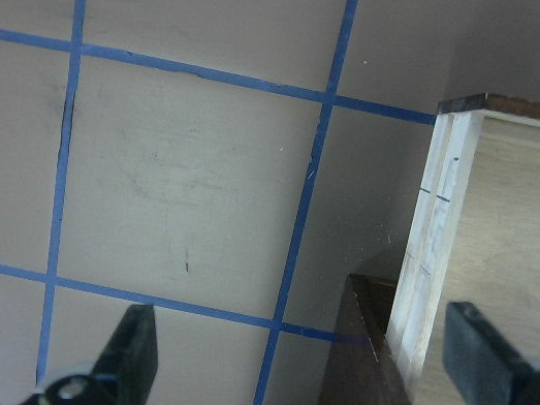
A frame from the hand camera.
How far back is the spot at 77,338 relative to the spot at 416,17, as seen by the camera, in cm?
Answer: 8.5cm
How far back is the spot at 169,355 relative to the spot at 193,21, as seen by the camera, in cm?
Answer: 8.2cm
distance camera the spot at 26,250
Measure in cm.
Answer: 48.4cm
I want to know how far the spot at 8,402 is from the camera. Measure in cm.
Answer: 52.8cm
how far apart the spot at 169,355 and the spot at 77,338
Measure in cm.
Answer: 9.8cm
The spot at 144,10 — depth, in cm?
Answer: 42.5cm
